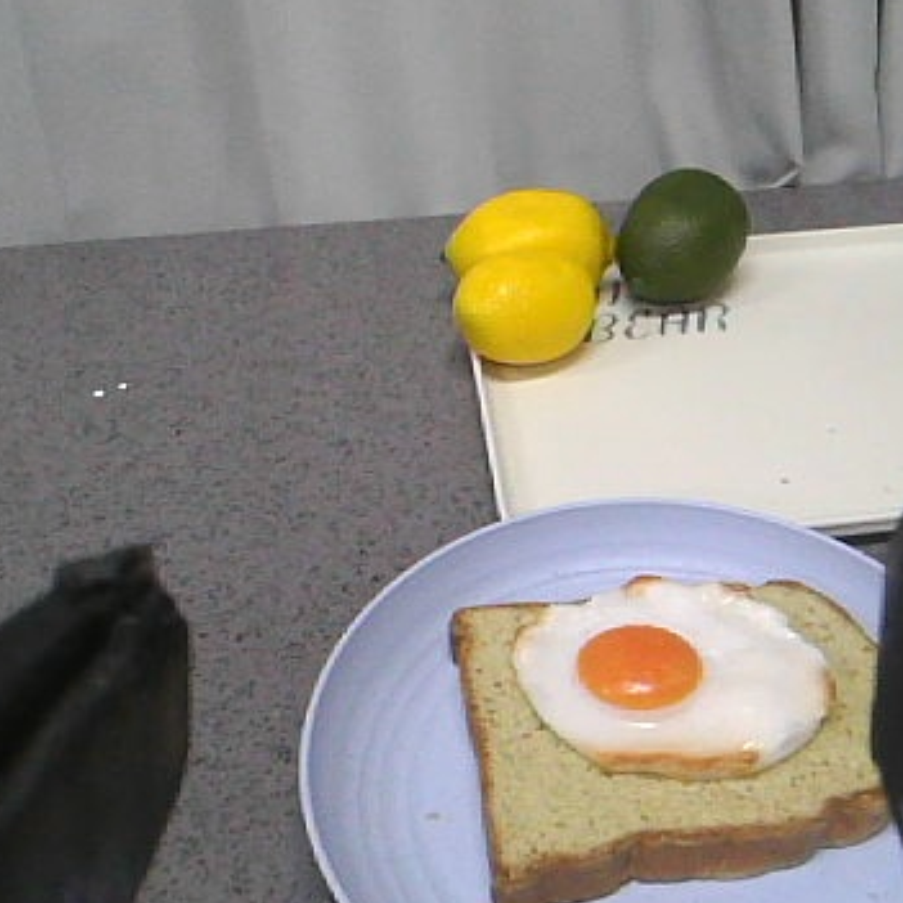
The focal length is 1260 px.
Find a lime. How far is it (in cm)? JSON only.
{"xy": [688, 227], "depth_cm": 65.6}
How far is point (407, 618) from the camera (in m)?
0.452
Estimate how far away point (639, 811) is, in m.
0.377
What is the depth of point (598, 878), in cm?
37.1
